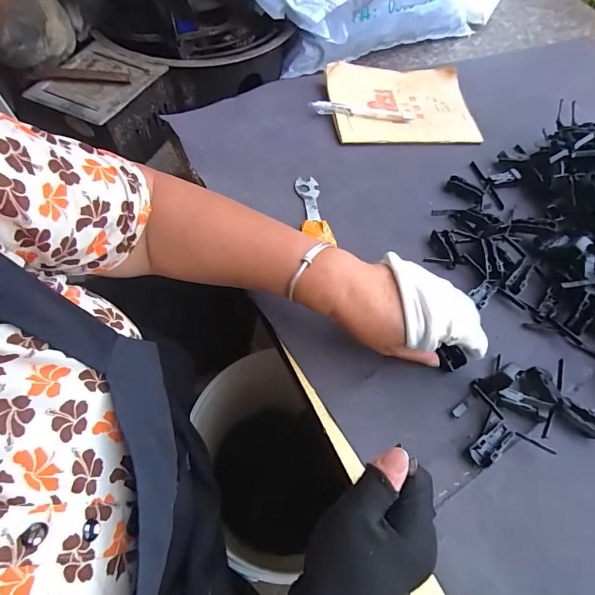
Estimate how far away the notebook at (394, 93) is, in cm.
58.3
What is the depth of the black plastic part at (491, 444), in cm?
34.5
